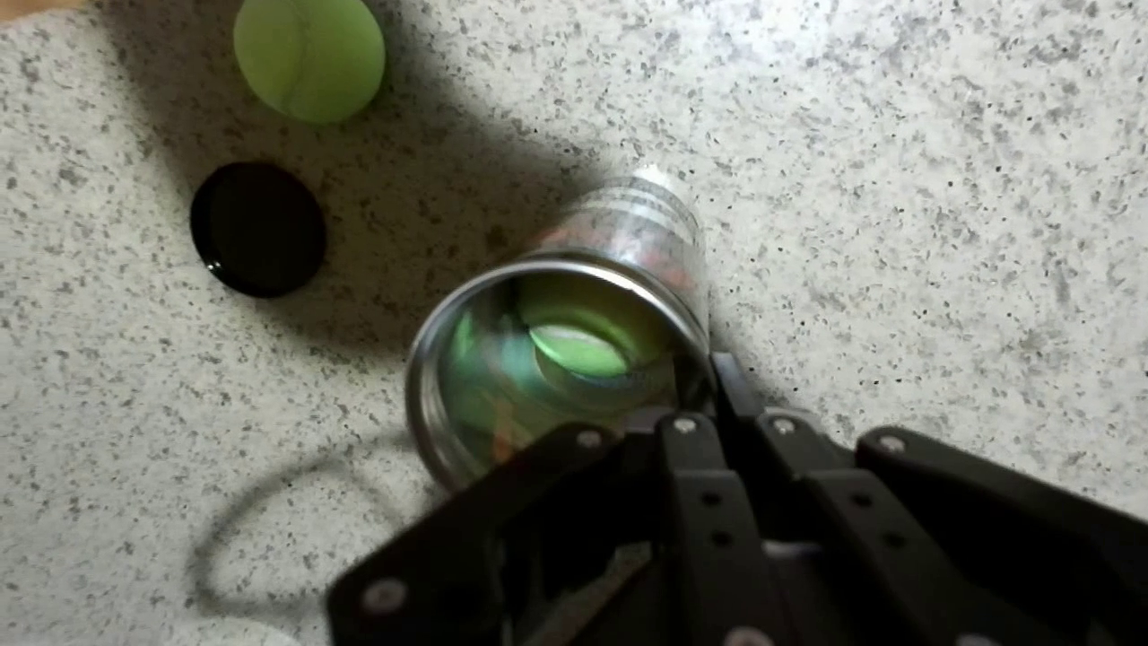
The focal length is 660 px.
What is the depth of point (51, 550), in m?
0.467
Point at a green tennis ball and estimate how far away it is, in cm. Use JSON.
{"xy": [309, 59], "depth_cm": 29.6}
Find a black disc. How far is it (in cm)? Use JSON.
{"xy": [258, 231], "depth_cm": 37.6}
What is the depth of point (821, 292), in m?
0.361
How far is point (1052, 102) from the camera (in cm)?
32.3
